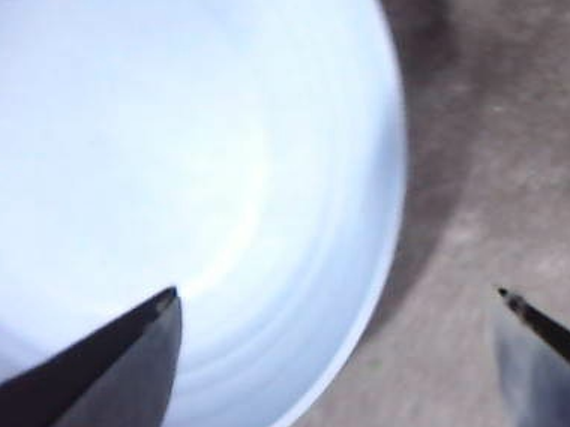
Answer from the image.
The sideways correction needed to align the end effector with the plate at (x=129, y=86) is 64 millimetres left.
The up/down offset of the plate from the tool axis, in the tool frame, is 24 millimetres up.
Depth-wise, along the approach, the plate lies in front of the fingers by 82 millimetres.
